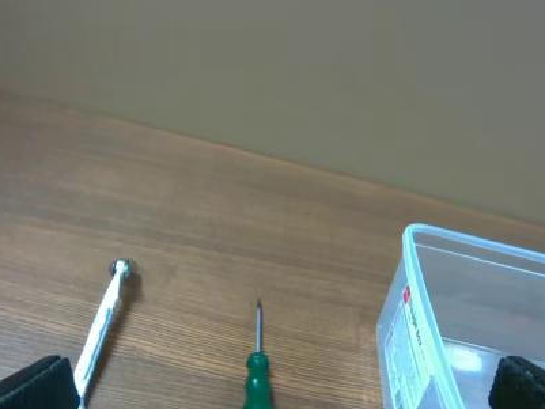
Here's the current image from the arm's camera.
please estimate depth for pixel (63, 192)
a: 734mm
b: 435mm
b
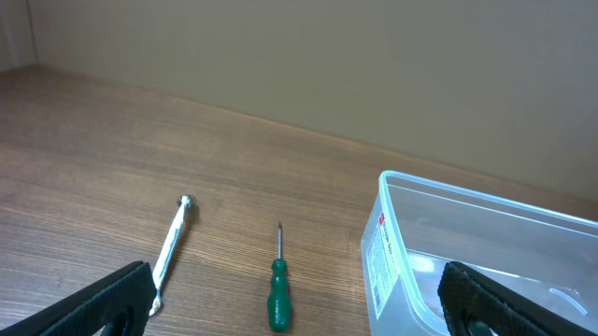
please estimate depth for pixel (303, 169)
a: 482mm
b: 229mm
a
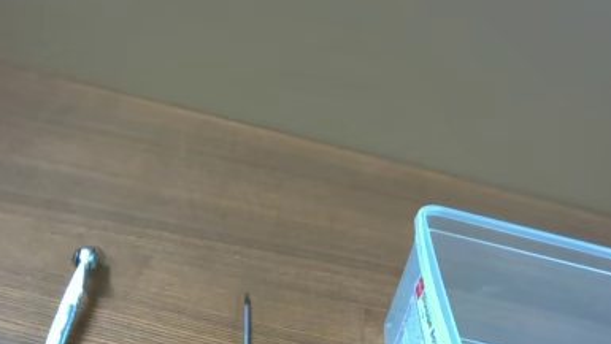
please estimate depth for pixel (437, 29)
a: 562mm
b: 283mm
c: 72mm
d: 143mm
a
